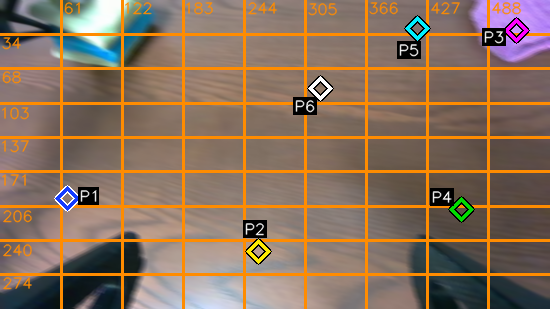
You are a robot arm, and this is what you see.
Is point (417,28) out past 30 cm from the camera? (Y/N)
Y

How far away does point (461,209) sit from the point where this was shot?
28.7 cm

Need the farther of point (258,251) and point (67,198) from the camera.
point (67,198)

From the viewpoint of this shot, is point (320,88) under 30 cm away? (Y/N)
N

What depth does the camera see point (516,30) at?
33.9 cm

